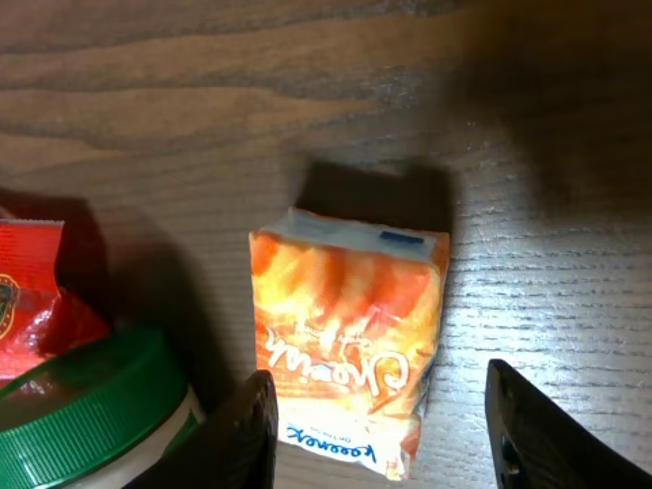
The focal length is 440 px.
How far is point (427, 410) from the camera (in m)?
0.15
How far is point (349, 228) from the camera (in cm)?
12.5
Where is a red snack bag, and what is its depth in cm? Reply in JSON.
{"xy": [14, 321], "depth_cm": 17.0}
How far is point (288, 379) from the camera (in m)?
0.12
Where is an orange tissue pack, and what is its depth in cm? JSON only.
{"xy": [345, 273], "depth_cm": 11.0}
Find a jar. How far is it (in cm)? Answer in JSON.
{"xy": [86, 420], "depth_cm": 13.7}
